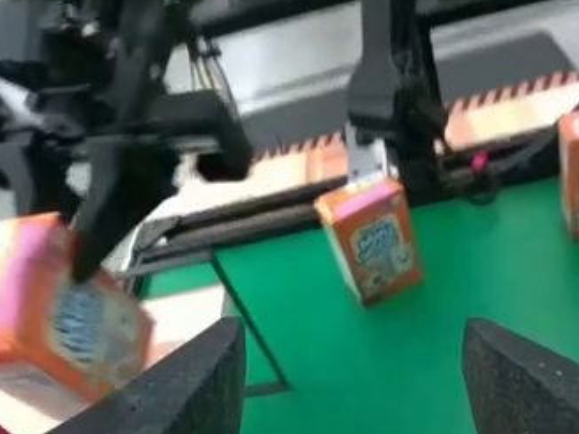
The z-distance from the camera to point column 29, row 223 is 286 millimeters.
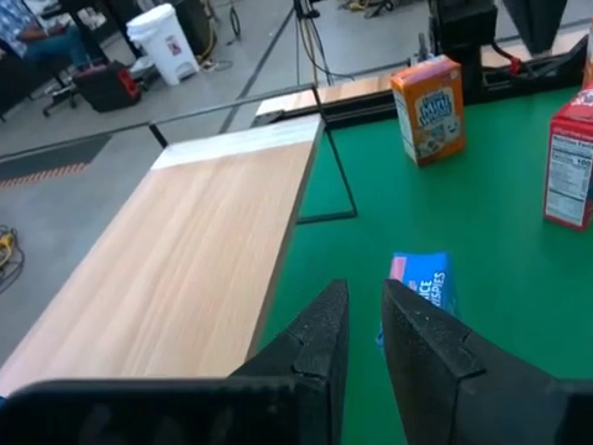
The z-distance from the camera to point column 500, row 340 is 328 millimeters.
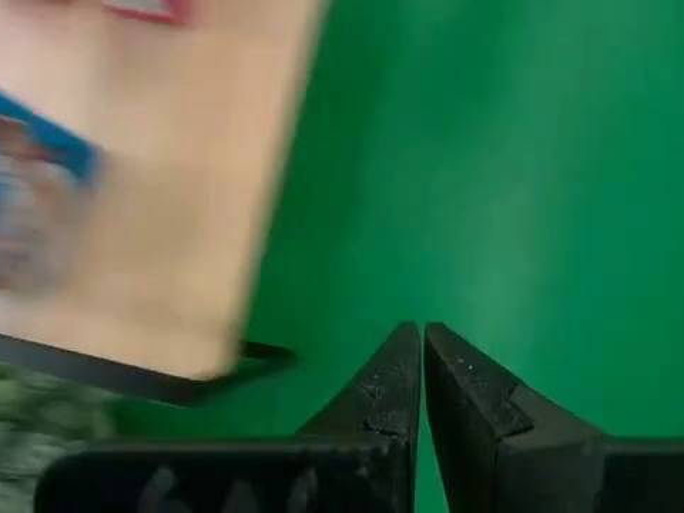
The z-distance from the camera to point column 641, row 153 is 341 millimeters.
